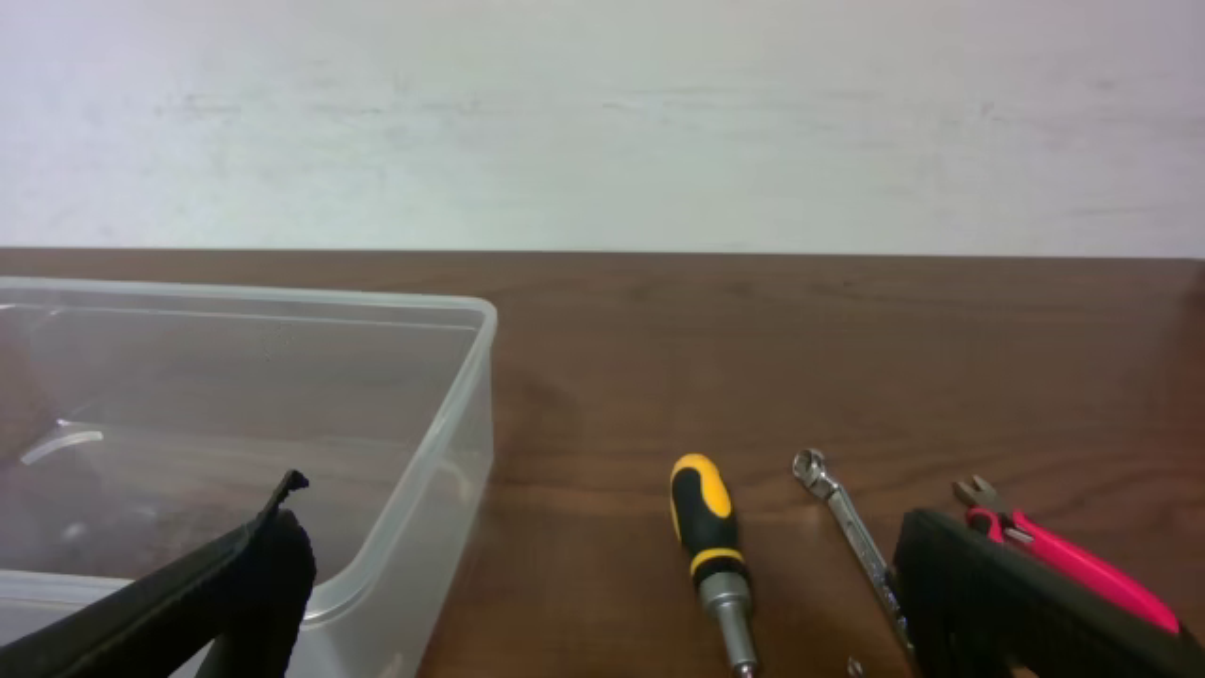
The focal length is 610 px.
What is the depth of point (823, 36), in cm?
50.8
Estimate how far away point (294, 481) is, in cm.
33.9
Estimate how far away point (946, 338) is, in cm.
47.0
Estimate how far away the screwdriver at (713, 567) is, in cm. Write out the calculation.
Physical size ≈ 2.3 cm
Endpoints: (692, 574), (742, 558)
Size in the image = sqrt((742 - 692)^2 + (574 - 558)^2) = 52 px
Depth = focal length * physical size / size in the image = 610 * 2.3 / 52 = 27.0 cm
